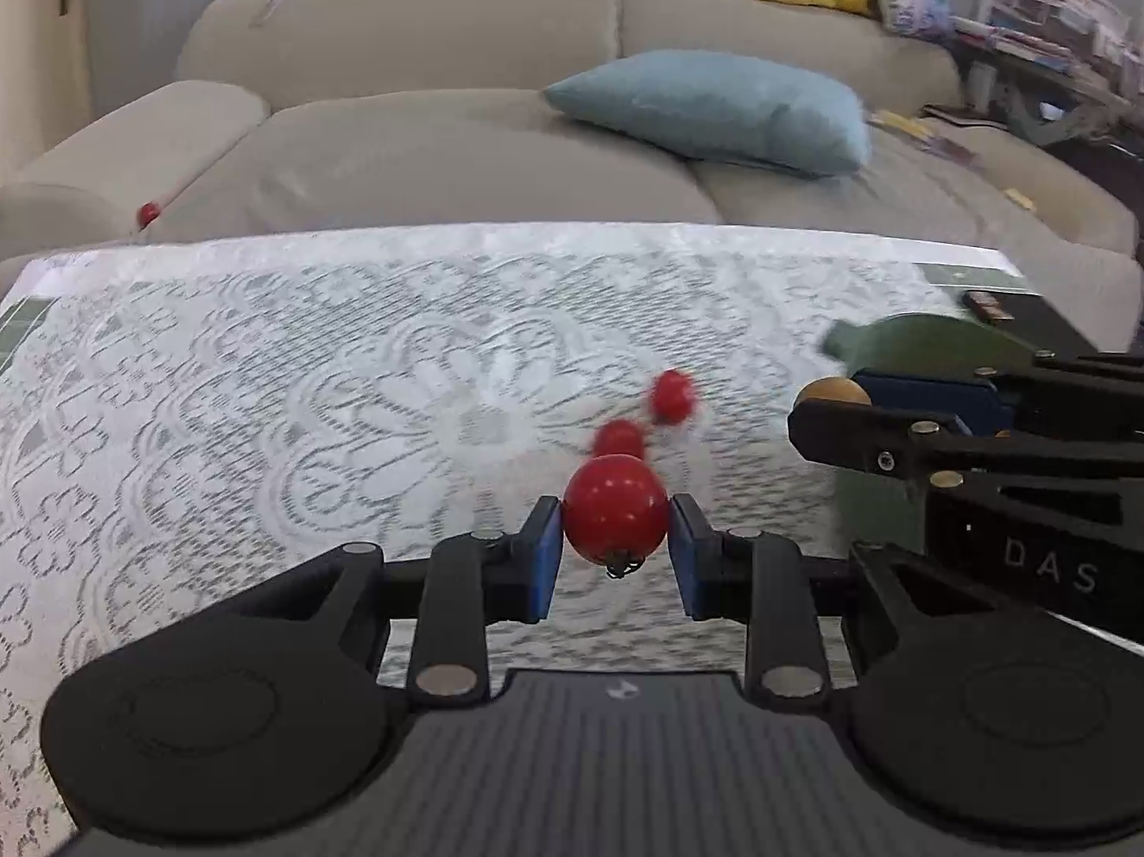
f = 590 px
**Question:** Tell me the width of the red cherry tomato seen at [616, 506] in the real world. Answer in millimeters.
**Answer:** 28 mm

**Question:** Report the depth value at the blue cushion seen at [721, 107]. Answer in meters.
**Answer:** 0.718 m

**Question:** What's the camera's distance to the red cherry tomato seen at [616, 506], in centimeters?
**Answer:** 14.3 cm

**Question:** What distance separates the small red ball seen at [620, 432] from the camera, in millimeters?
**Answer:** 300 mm

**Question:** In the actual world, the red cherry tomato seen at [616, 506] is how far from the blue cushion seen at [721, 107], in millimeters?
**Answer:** 701 mm

